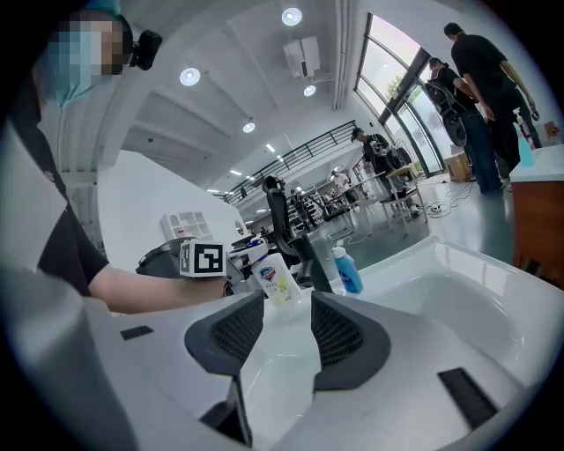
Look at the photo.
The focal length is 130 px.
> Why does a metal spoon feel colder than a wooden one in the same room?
Metal conducts heat away from your hand faster than wood does.
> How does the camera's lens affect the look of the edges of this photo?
The wide fisheye lens bends the scene and leaves dark, rounded corners.
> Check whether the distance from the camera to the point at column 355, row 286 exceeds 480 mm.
no
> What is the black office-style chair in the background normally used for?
It is normally used for sitting on, such as while working at a desk.
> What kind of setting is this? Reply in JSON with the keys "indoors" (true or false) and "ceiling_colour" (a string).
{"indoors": true, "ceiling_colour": "white"}
